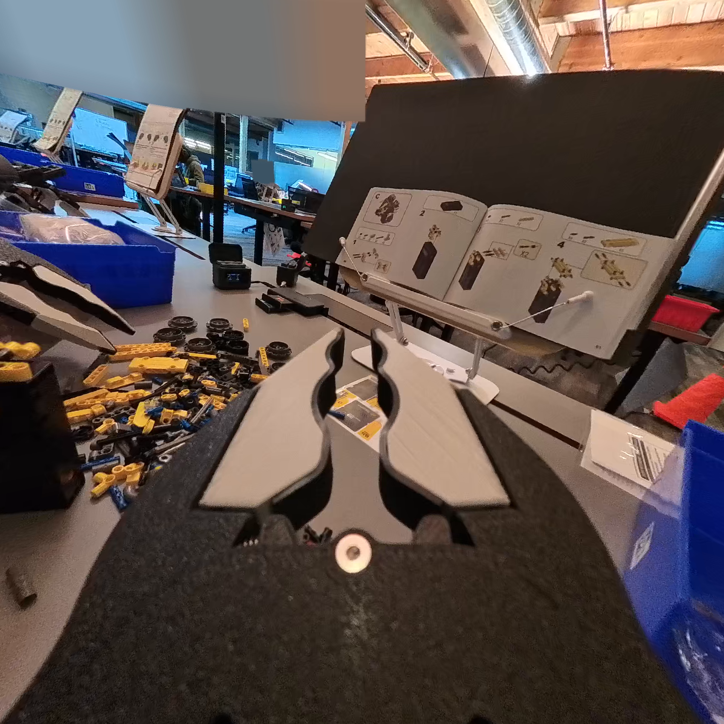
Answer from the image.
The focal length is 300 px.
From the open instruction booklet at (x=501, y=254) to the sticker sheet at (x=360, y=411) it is 25 cm.
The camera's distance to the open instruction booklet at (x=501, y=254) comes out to 35 cm.
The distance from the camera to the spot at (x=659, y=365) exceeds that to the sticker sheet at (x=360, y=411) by 120 cm.
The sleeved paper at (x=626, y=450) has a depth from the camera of 43 cm.
